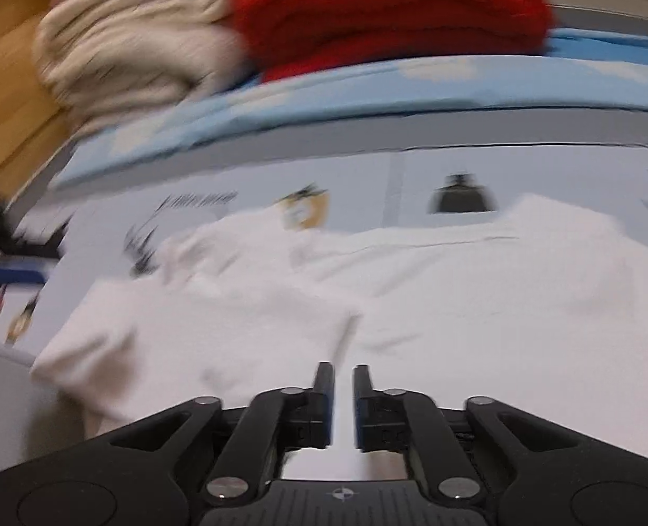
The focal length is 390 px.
Operator: So how far away from us is the white garment at [454, 307] in this picture? Report lengths in cm. Answer in JSON.
Robot: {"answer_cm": 27.8}
Operator: Pixel [271, 41] nearer to the lens than pixel [426, 467]? Answer in JSON.
Robot: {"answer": false}
Operator: For this image, determine the depth of pixel [139, 135]. Report lengths in cm. Answer in JSON.
Robot: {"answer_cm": 69.9}
Operator: Roughly how much farther back than pixel [269, 293] is pixel [326, 26]? Report lengths in cm. Answer in JSON.
Robot: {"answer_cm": 27.1}
